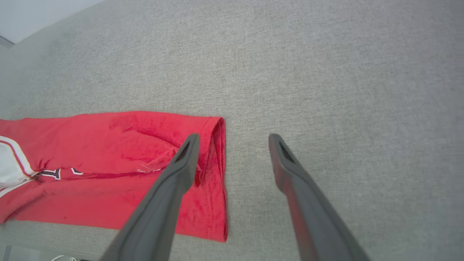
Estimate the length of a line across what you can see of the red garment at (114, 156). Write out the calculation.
True size: about 13.9 cm
Opposite edges: (109, 228), (118, 113)
Size in the image = sqrt((118 - 109)^2 + (228 - 113)^2) = 115 px
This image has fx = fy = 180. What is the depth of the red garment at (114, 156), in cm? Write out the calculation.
Distance from the camera = focal length * true size / size in the image = 180 * 13.9 / 115 = 21.8 cm
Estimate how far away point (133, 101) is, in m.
0.237
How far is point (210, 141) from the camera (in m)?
0.185
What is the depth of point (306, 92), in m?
0.188
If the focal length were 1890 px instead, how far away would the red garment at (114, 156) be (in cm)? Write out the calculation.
Distance from the camera = focal length * true size / size in the image = 1890 * 13.9 / 115 = 228.4 cm
